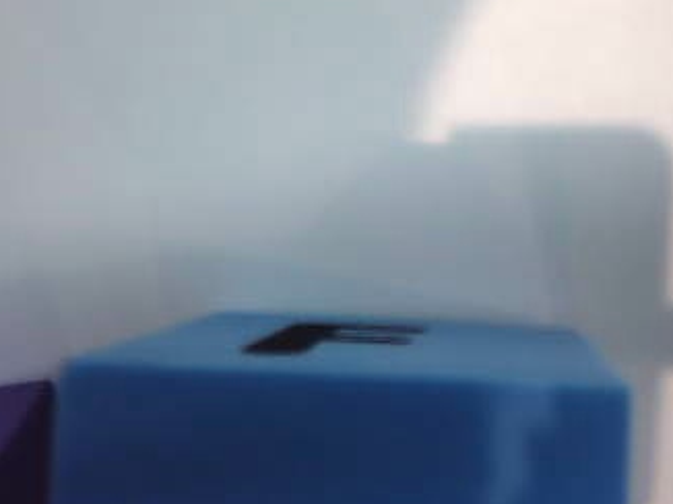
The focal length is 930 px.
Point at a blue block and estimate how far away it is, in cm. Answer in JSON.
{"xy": [292, 494], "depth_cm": 7.9}
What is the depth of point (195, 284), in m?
0.130
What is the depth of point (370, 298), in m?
0.132
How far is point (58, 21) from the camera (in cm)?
11.7
